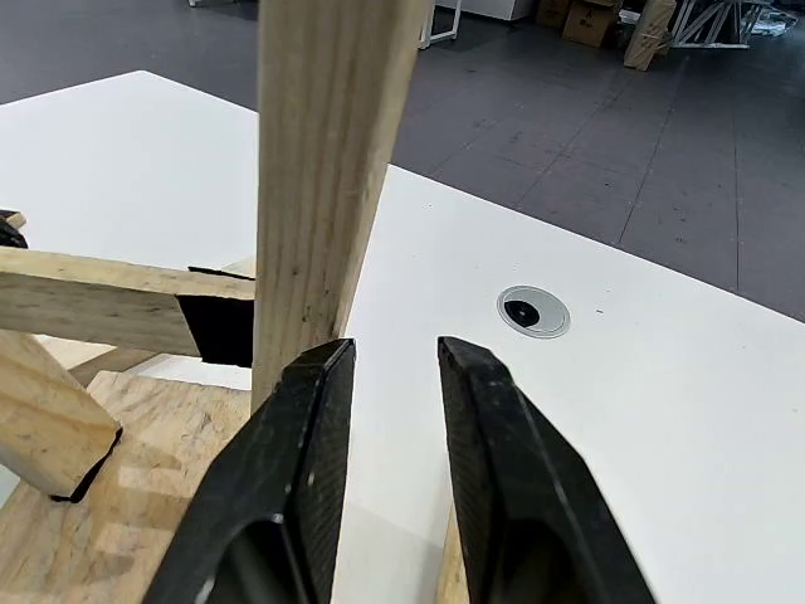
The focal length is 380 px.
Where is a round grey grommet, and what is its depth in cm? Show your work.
Pixel: (531, 312)
Opposite edges: (498, 312), (569, 312)
Apparent size = 569 - 498 = 71 px
Actual size ~ 5.9 cm
Depth = focal length * actual size / apparent size = 380 * 5.9 / 71 = 31.6 cm
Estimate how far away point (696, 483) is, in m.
0.23
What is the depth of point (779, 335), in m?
0.31
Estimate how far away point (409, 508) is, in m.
0.20
